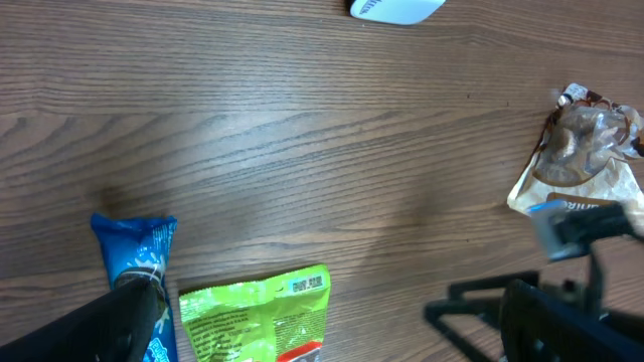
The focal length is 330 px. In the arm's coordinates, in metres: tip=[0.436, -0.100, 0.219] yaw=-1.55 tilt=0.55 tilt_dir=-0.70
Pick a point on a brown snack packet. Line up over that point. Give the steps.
Brown snack packet: at (578, 172)
Spot straight below the gripper: (231, 206)
Gap right in the image ≈ 0.403 m
Gap up in the image ≈ 0.032 m
Image right, in the arm's axes = (cos(yaw), sin(yaw)) = (cos(-1.55), sin(-1.55)) = (0.021, -1.000)
Image up, in the arm's axes = (-sin(yaw), cos(yaw)) = (1.000, 0.021)
Move = gap right * image right + gap up * image up = 0.403 * (0.021, -1.000) + 0.032 * (1.000, 0.021) = (0.040, -0.402) m
New position = tip + move = (0.436, -0.100) + (0.040, -0.402) = (0.476, -0.502) m
Length of the move = sqrt(0.040^2 + (-0.402)^2) = 0.404 m
Lined up before moving (within 0.02 m)? 0.404 >= 0.02, so no
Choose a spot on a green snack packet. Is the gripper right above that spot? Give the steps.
Green snack packet: at (254, 321)
Spot straight below the gripper: (231, 206)
Gap right in the image ≈ 0.016 m
Gap up in the image ≈ -0.104 m
Image right, in the arm's axes = (cos(yaw), sin(yaw)) = (cos(-1.55), sin(-1.55)) = (0.021, -1.000)
Image up, in the arm's axes = (-sin(yaw), cos(yaw)) = (1.000, 0.021)
Move = gap right * image right + gap up * image up = 0.016 * (0.021, -1.000) + (-0.104) * (1.000, 0.021) = (-0.104, -0.018) m
New position = tip + move = (0.436, -0.100) + (-0.104, -0.018) = (0.332, -0.118) m
Length of the move = sqrt((-0.104)^2 + (-0.018)^2) = 0.106 m
Lined up (within 0.02 m)? 0.106 >= 0.02, so no
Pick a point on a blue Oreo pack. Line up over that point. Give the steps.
Blue Oreo pack: at (135, 239)
Spot straight below the gripper: (231, 206)
Gap right in the image ≈ -0.076 m
Gap up in the image ≈ -0.019 m
Image right, in the arm's axes = (cos(yaw), sin(yaw)) = (cos(-1.55), sin(-1.55)) = (0.021, -1.000)
Image up, in the arm's axes = (-sin(yaw), cos(yaw)) = (1.000, 0.021)
Move = gap right * image right + gap up * image up = -0.076 * (0.021, -1.000) + (-0.019) * (1.000, 0.021) = (-0.021, 0.076) m
New position = tip + move = (0.436, -0.100) + (-0.021, 0.076) = (0.415, -0.024) m
Length of the move = sqrt((-0.021)^2 + 0.076^2) = 0.079 m
Lined up before moving (within 0.02 m)? 0.079 >= 0.02, so no
